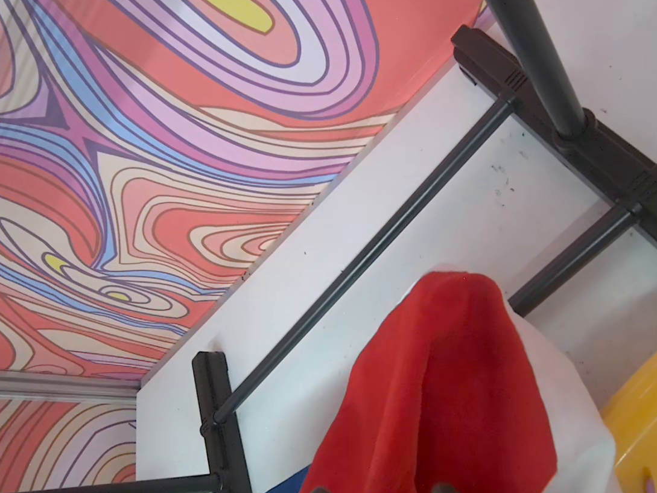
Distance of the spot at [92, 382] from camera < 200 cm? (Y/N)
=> Y.
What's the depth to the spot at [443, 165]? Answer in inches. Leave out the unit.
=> 16.6
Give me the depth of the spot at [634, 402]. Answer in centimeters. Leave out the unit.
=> 23.3
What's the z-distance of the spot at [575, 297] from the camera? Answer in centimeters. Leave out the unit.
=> 31.4
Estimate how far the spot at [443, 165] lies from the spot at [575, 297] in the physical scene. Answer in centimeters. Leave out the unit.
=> 18.2
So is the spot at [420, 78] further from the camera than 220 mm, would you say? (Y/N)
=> Y.
